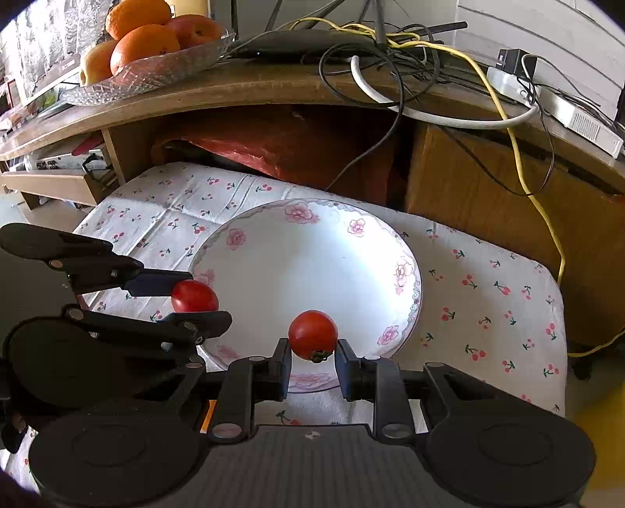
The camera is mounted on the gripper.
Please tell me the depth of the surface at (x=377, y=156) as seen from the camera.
~0.396 m.
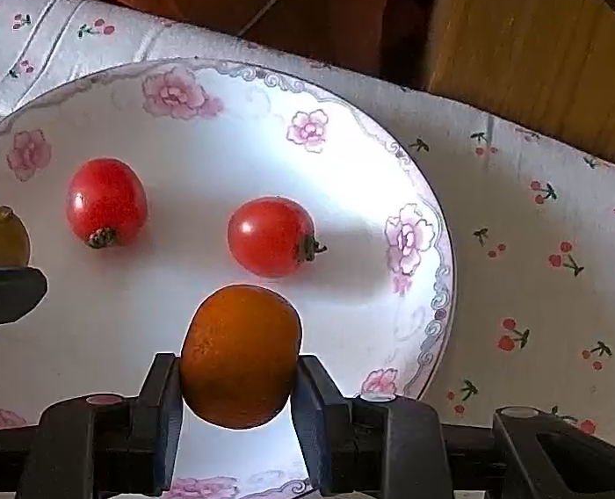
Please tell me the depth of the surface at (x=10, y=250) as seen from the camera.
~0.176 m.
